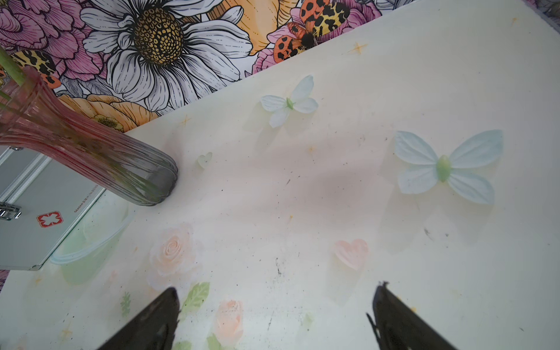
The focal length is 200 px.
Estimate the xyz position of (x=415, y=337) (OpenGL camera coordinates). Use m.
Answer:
(0.045, -0.051, -0.065)

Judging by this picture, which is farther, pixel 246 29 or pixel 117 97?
pixel 117 97

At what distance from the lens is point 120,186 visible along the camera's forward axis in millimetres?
318

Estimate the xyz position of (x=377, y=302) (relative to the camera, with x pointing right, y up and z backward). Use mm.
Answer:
(44, -55, -90)

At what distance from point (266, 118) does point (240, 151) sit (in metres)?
0.076

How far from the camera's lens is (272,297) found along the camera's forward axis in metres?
0.239

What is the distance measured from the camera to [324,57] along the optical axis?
1.238 feet

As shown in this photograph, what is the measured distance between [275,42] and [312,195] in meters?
0.306

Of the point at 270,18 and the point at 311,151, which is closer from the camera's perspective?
the point at 311,151

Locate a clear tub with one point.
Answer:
[90, 242]

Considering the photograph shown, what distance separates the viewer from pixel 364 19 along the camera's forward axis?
389 millimetres

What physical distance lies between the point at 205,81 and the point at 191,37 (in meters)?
0.087

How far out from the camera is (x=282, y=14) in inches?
14.33

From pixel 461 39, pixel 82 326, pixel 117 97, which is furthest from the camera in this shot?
pixel 117 97

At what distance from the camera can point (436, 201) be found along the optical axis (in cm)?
22.3

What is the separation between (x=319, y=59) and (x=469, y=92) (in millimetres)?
229

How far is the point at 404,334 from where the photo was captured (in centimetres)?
7.0

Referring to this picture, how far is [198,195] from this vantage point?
0.347 m
